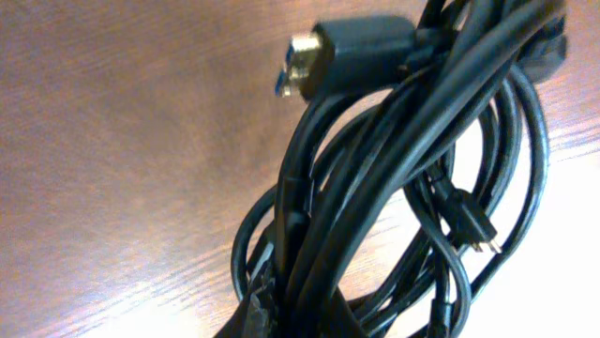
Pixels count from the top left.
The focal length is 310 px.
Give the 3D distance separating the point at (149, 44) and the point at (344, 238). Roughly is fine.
Roughly 8 inches
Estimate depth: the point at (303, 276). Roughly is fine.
Roughly 3 inches
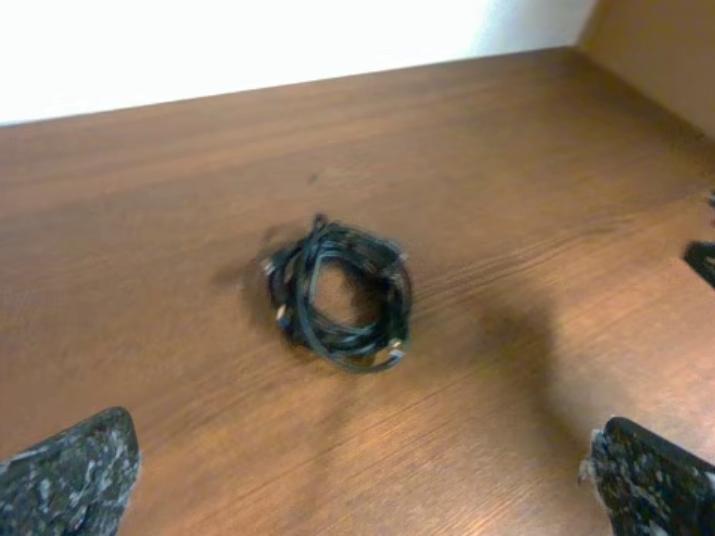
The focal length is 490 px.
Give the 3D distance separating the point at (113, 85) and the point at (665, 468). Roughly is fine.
Roughly 26 inches
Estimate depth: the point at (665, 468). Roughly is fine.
Roughly 3 inches
